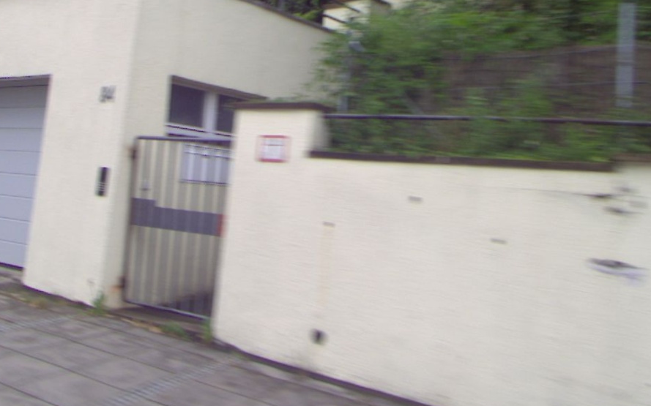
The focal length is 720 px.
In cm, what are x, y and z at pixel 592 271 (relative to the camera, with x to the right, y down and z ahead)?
(160, 39, 463)

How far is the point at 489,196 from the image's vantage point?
192 inches

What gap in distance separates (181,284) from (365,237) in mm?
2579

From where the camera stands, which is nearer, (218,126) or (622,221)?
(622,221)

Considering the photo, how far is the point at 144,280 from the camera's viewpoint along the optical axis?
6.67m

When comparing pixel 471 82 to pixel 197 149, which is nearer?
pixel 471 82

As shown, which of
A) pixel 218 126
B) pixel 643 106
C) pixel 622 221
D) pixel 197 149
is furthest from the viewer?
pixel 218 126

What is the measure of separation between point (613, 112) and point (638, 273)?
111 cm

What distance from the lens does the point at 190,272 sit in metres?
6.13

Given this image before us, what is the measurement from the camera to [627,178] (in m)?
4.56

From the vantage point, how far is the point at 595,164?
4.88m

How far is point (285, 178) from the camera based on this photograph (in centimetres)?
551

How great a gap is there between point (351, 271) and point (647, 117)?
84.2 inches

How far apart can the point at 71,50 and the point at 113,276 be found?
2236mm

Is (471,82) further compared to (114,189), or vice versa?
(114,189)

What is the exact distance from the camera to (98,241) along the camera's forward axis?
638cm

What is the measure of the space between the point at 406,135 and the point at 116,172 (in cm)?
264

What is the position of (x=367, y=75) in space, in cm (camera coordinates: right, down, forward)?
(33, -98, 586)

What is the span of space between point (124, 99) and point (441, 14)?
9.36 ft

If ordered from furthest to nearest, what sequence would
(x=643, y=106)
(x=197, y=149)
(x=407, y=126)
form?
(x=197, y=149) → (x=407, y=126) → (x=643, y=106)

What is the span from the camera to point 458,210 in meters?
4.95

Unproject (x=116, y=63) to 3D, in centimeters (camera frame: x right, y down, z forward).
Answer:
(-195, -125, 652)

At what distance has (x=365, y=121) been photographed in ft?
18.0
